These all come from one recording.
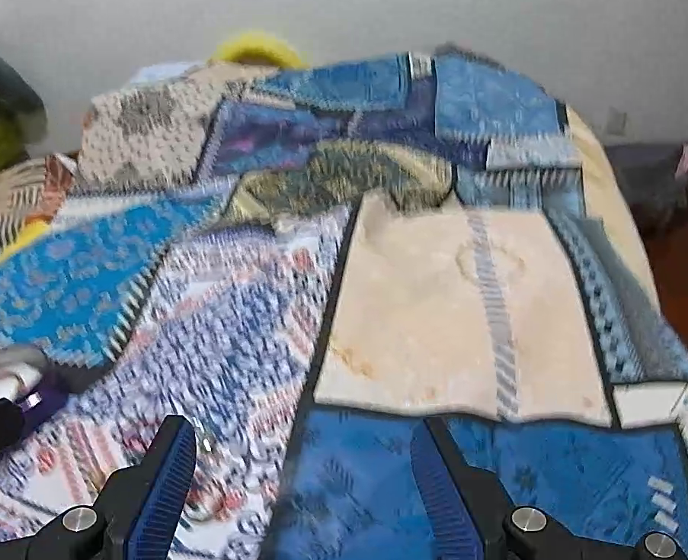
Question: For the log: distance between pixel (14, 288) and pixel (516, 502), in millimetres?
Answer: approximately 431 millimetres

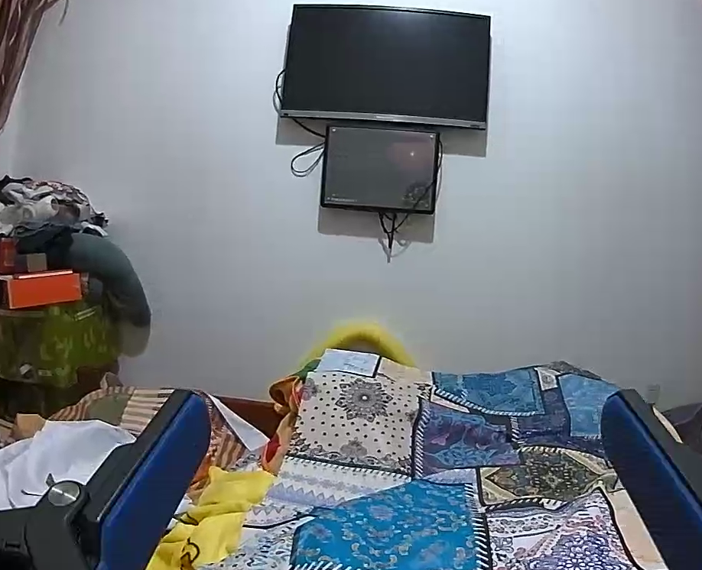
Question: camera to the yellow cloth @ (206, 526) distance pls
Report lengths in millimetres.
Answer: approximately 565 millimetres

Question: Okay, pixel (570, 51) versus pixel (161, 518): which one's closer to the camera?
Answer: pixel (161, 518)

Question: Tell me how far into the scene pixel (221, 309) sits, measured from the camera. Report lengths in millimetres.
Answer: approximately 1776 millimetres

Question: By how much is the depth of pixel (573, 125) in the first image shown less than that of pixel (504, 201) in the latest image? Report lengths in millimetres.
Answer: 1003 millimetres

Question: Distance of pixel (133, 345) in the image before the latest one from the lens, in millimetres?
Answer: approximately 318 millimetres

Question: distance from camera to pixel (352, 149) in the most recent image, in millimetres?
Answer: approximately 1568 millimetres

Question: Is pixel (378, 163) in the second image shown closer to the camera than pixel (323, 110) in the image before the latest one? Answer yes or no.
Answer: no

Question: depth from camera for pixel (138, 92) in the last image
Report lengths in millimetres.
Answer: approximately 1677 millimetres

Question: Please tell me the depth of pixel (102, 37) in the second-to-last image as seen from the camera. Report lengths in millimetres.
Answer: approximately 1317 millimetres

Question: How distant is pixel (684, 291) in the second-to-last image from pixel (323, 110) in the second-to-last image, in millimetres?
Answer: approximately 1203 millimetres

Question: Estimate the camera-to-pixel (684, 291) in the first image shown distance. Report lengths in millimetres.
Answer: approximately 1169 millimetres

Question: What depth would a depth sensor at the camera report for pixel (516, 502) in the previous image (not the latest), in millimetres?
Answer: approximately 173 millimetres

